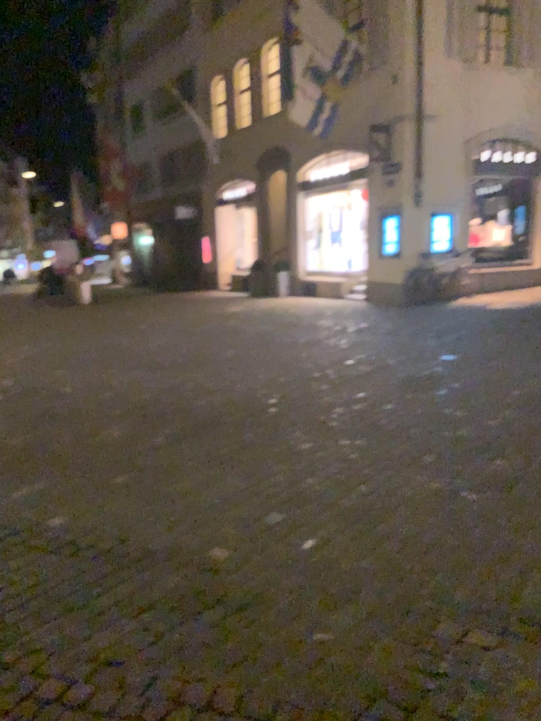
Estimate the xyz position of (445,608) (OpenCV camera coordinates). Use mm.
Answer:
(722, 1051, 2502)

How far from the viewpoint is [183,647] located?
2318mm

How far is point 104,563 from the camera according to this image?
2963 mm

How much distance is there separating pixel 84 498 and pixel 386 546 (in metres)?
1.85

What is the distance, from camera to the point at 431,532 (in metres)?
3.13

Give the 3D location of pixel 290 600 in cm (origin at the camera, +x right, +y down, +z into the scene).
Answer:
(9, 105, 259)

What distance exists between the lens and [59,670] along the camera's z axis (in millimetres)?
2234

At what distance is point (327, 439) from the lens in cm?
454

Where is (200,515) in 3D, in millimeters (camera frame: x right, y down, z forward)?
(-389, 916, 3424)

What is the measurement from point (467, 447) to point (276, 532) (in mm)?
1763

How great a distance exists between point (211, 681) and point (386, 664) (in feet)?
2.05

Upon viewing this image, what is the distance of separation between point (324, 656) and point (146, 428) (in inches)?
120

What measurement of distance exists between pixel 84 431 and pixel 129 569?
7.48 ft

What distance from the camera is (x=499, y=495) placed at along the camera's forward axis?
11.6 ft

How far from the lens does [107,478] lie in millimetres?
4004

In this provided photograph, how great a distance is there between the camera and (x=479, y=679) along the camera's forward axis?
6.88 feet

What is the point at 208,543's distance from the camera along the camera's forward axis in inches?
122
